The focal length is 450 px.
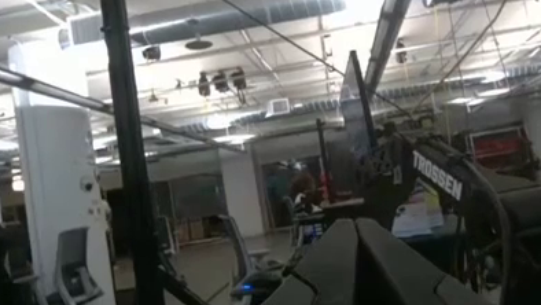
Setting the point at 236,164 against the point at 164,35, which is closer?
the point at 164,35

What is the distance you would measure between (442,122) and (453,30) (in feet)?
3.124

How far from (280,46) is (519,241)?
14.642 ft

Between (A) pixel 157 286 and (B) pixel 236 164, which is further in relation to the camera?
(B) pixel 236 164

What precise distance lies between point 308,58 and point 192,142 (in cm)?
153.5

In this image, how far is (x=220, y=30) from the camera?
351.6 centimetres

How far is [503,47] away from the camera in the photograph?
179.29 inches

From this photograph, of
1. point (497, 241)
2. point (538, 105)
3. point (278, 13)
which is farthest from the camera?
point (538, 105)

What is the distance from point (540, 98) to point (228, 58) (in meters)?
3.381

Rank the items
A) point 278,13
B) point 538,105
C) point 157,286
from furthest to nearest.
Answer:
1. point 538,105
2. point 278,13
3. point 157,286

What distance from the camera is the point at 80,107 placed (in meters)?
3.803

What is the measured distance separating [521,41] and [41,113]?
182.71 inches

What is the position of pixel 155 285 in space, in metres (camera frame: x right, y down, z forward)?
(-0.193, 0.226, 0.777)

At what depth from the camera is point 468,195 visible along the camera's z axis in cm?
40.4

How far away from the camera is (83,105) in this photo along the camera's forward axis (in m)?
3.862

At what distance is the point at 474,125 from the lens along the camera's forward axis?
454.5 cm

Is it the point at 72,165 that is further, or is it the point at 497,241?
the point at 72,165

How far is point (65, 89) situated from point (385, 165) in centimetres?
367.6

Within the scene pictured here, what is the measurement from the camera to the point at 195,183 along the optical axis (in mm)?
4740

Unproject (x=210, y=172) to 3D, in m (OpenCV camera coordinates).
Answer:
(-0.612, 0.210, 4.762)

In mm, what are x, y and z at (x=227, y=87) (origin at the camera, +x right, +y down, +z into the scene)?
(-452, -705, 4900)

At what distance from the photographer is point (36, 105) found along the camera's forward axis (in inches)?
145.35

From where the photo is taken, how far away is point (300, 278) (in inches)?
2.86
